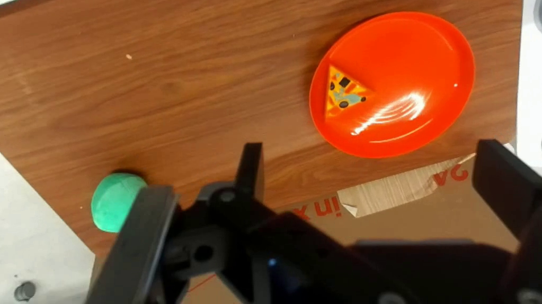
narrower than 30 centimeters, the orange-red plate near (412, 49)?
Yep
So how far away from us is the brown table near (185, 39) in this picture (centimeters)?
I'd say 39.3 centimeters.
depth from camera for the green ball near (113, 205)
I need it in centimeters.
43.0 centimeters, roughly.
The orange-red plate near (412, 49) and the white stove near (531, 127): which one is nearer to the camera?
The closer one is the orange-red plate.
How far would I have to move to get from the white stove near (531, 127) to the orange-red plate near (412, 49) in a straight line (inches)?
I get 26.5 inches.
